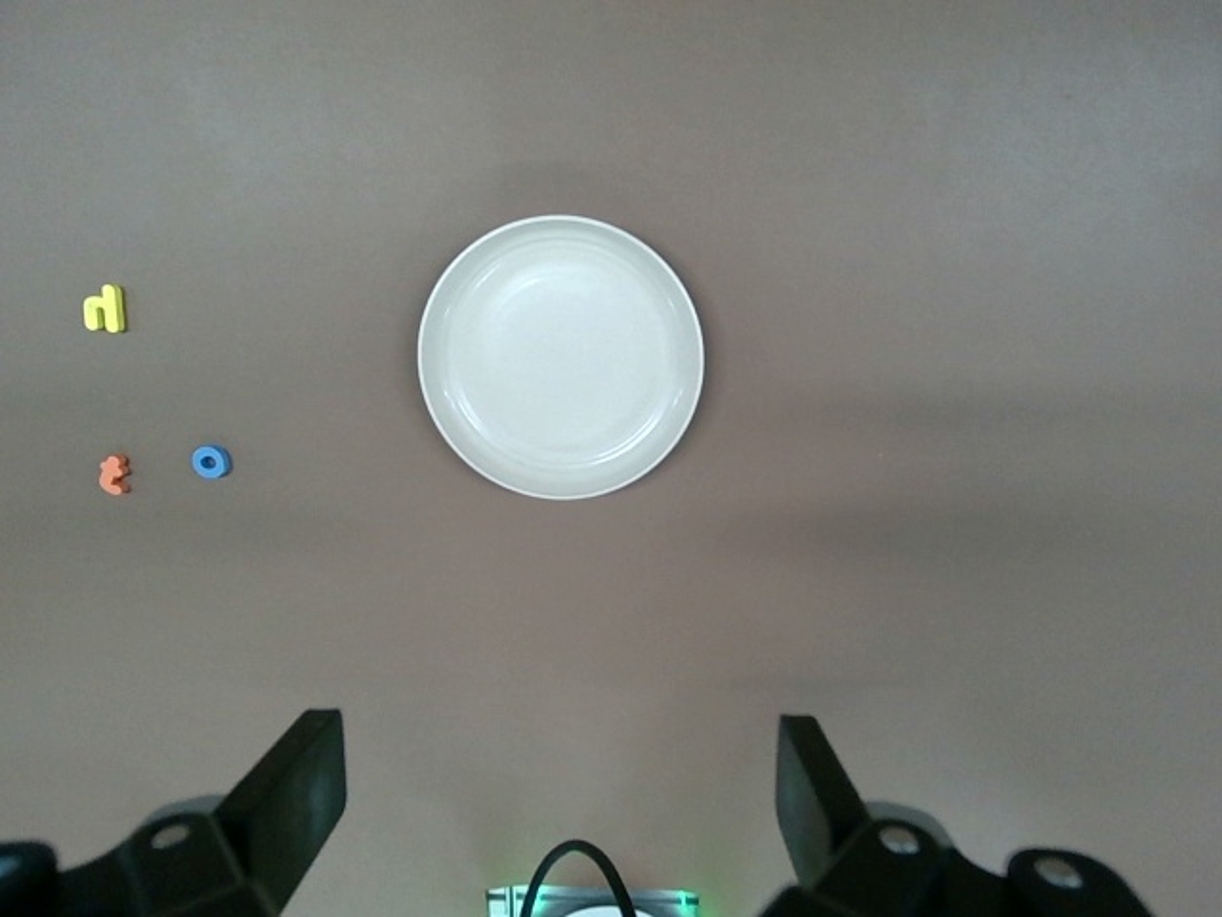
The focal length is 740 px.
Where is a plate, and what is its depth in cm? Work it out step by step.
Position in the image: (562, 344)
Opposite edges: (460, 255), (661, 457)
Size in the image = √((661 - 460)² + (457 - 255)²) = 285 px
Actual size ≈ 19.8 cm
Depth = focal length · actual size / size in the image = 740 · 19.8 / 285 = 51.4 cm
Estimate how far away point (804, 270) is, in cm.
51.7
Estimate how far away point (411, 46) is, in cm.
47.9
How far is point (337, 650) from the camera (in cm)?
61.1
